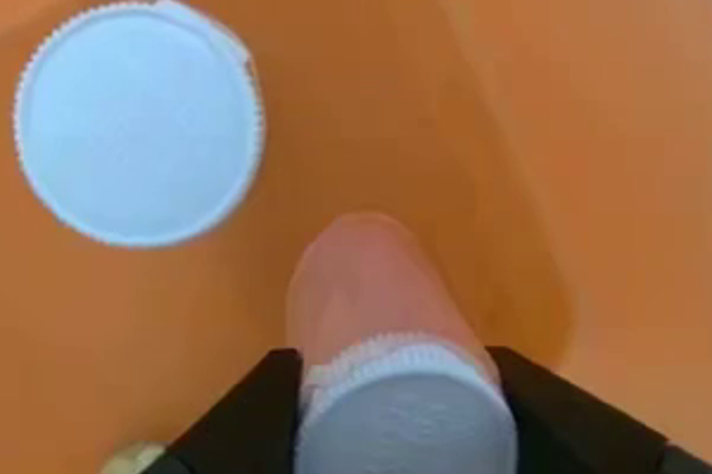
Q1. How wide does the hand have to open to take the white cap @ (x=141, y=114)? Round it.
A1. Around 3 cm, I'd say.

